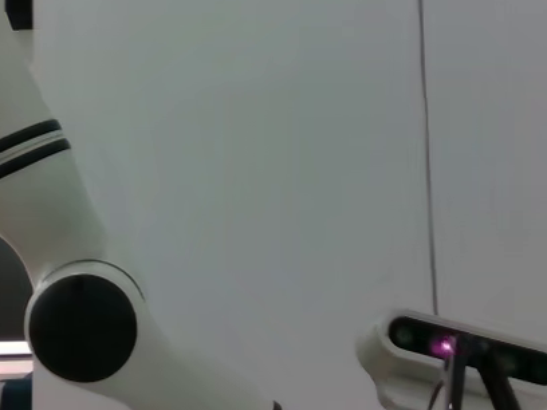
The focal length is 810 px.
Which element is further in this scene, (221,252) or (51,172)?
(221,252)

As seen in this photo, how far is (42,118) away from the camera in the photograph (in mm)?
461

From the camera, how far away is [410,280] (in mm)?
734

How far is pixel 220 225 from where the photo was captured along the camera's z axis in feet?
2.404

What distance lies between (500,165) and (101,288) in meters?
0.431

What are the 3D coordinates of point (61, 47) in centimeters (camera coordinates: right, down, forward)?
(-19.7, -14.6, 73.6)

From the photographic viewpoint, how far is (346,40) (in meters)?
0.745

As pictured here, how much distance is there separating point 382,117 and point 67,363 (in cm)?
40.7

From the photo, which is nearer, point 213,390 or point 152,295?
point 213,390

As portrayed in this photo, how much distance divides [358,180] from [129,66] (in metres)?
0.235

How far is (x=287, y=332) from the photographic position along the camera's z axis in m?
0.730

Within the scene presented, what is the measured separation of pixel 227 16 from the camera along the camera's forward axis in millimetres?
745

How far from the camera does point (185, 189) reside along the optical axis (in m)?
0.733

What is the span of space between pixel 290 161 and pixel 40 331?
0.353m

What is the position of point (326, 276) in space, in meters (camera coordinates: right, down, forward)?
(0.047, 0.064, 0.733)

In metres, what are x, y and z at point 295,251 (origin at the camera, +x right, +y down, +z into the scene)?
(0.020, 0.041, 0.733)

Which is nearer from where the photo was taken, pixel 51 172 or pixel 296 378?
pixel 51 172

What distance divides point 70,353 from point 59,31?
398 mm

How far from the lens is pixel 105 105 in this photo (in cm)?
73.5

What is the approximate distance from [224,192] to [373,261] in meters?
0.147

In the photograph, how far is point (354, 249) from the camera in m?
0.734
